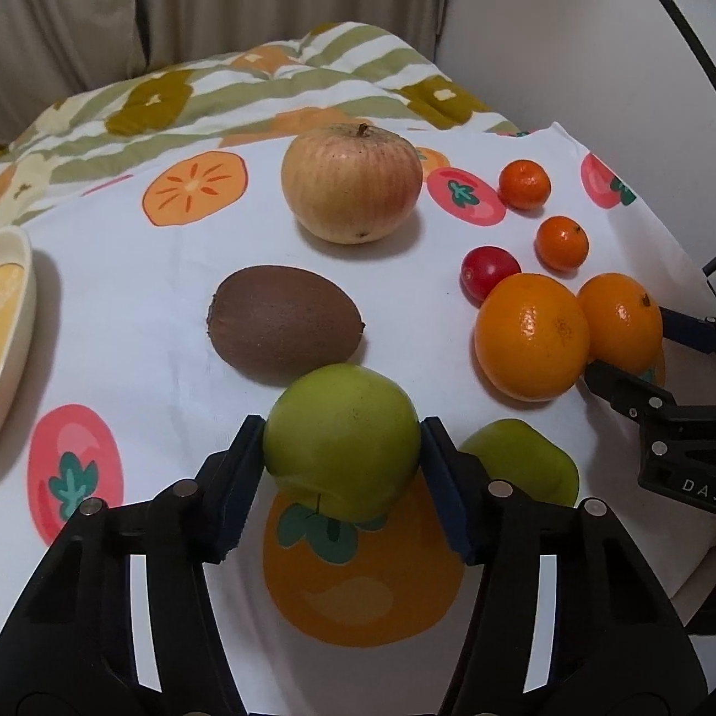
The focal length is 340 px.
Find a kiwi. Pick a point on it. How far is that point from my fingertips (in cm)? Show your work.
Where the fingertips would meet: pixel (342, 425), depth: about 13.1 cm
Kiwi: pixel (286, 323), depth: about 12.7 cm
Forward = object depth - fingertip depth = 12.7 - 13.1 = -0.4 cm
Right of the fingertips: about -2.1 cm
Down from the fingertips: about -4.0 cm
Total distance = sqrt(forward^2 + right^2 + down^2) = sqrt((-0.4)^2 + (-2.1)^2 + (-4.0)^2) = 4.5 cm
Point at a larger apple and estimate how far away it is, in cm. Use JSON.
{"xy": [352, 182], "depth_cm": 13.7}
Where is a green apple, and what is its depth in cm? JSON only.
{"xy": [343, 441], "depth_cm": 9.3}
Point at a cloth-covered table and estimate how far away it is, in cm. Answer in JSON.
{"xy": [170, 309], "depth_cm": 16.4}
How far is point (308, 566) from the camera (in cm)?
11.3
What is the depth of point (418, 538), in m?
0.121
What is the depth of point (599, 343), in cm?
13.6
